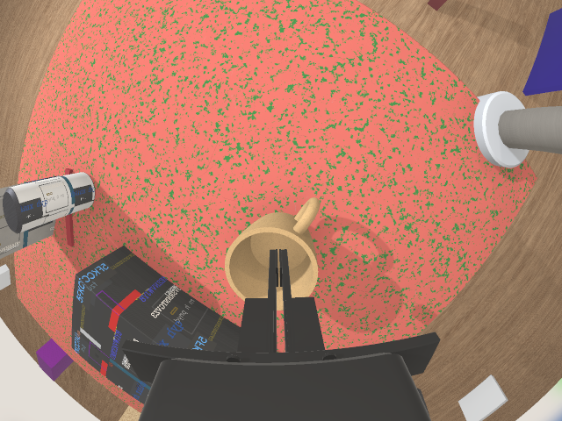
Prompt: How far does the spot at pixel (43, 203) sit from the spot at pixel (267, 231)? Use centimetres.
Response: 26 centimetres

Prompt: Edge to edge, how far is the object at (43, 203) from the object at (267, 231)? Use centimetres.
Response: 22 centimetres

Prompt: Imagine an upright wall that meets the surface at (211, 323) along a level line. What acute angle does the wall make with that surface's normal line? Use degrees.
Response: 90°

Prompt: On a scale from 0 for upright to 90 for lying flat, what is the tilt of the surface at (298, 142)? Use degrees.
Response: 90°

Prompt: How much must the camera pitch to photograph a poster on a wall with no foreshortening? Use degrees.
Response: 75°

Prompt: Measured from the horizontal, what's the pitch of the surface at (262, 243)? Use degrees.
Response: 0°

